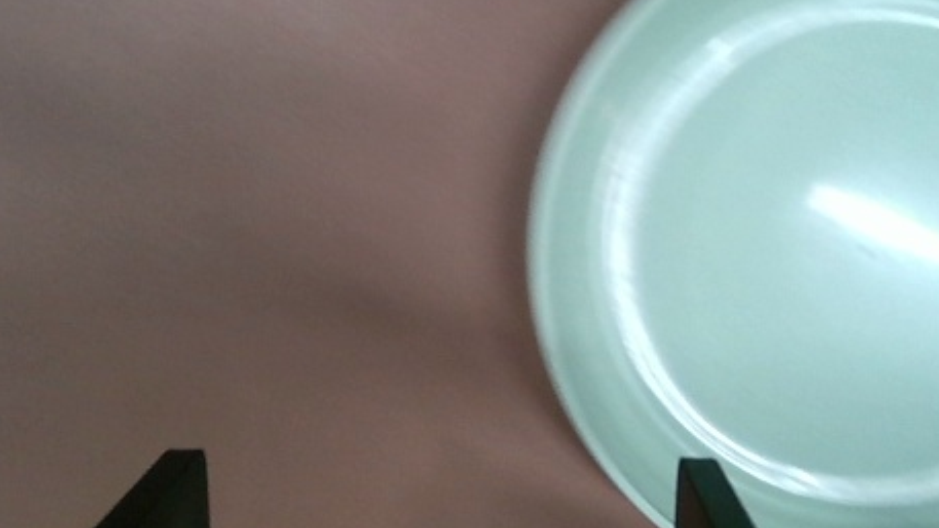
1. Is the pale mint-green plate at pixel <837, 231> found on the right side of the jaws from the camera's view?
Yes.
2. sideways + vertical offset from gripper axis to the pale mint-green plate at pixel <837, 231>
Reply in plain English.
To line the gripper up with the pale mint-green plate at pixel <837, 231> in its own frame, it should move 11.2 centimeters to the right and 4.5 centimeters up.
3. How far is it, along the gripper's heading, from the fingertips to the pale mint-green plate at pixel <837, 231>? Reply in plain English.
The axial distance from the jaws to the pale mint-green plate at pixel <837, 231> is 7.4 centimeters.
